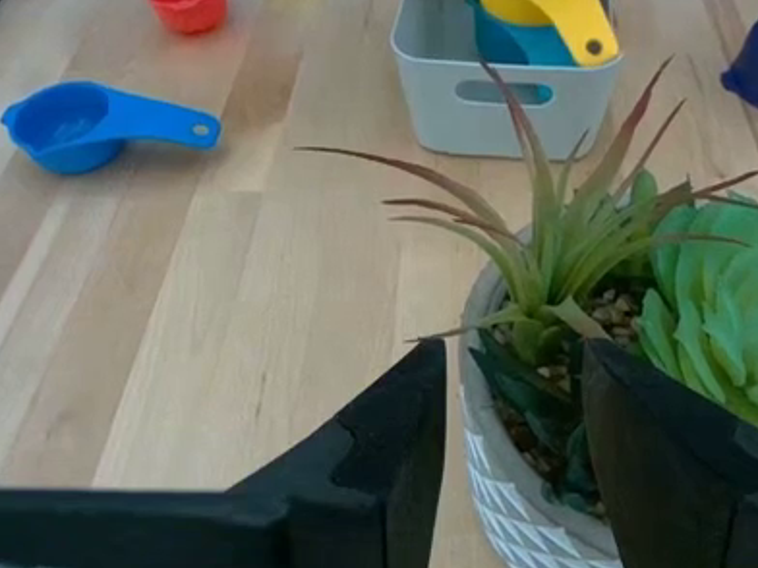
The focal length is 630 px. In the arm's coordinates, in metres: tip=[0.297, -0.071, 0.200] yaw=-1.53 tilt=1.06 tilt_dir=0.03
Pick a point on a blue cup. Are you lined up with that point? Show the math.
Blue cup: at (84, 128)
Where the gripper would land if lowered straight down: below the picture
Offset right in the picture ≈ -0.273 m
Offset up in the picture ≈ 0.299 m
Picture right, in the arm's axes = (cos(yaw), sin(yaw)) = (cos(-1.53), sin(-1.53)) = (0.041, -0.999)
Picture up, in the arm's axes = (-sin(yaw), cos(yaw)) = (0.999, 0.041)
Move = offset right * picture right + offset up * picture up = -0.273 * (0.041, -0.999) + 0.299 * (0.999, 0.041) = (0.288, 0.285) m
New position = tip + move = (0.297, -0.071) + (0.288, 0.285) = (0.585, 0.214) m
Length of the move = sqrt(0.288^2 + 0.285^2) = 0.405 m
Lined up (within 0.02 m)? 0.405 >= 0.02, so no
